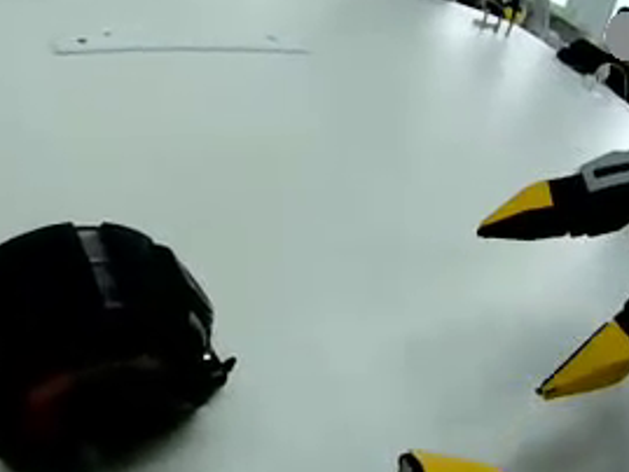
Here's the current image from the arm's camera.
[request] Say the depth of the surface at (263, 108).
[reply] 42.5 centimetres
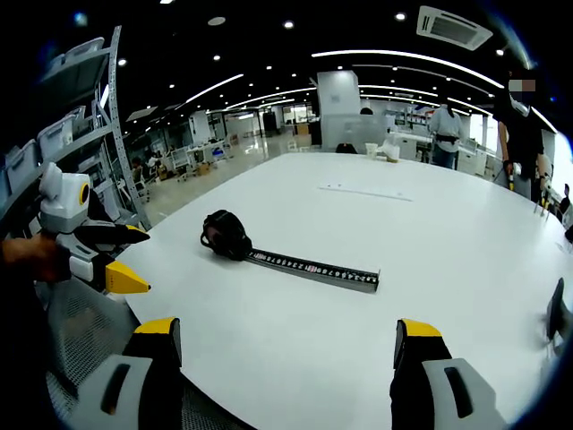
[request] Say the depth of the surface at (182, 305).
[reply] 25.5 centimetres
